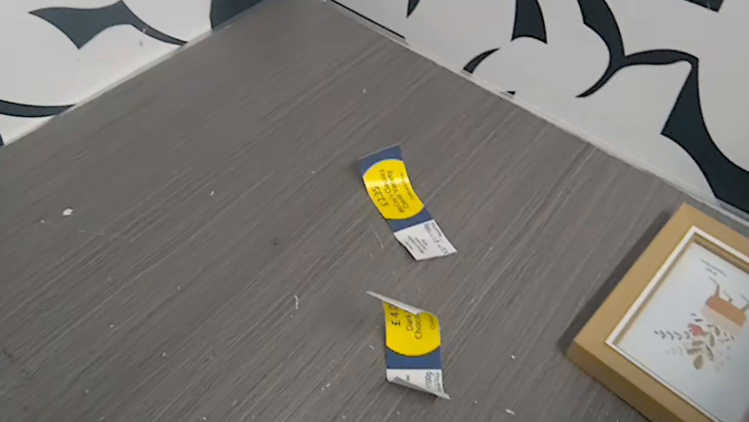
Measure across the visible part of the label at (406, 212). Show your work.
Actual size: about 11.0 cm
Edge pixels: (374, 154), (432, 258)
Size in pixels = sqrt((432 - 374)^2 + (258 - 154)^2) = 119 px
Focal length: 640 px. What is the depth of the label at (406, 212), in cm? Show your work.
Distance from the camera = focal length * actual size / size in pixels = 640 * 11.0 / 119 = 59.2 cm
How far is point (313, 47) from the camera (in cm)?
72.7
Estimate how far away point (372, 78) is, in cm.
69.5
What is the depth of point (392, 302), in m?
0.456
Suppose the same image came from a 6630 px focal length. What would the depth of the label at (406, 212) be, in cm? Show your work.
Distance from the camera = focal length * actual size / size in pixels = 6630 * 11.0 / 119 = 612.9 cm
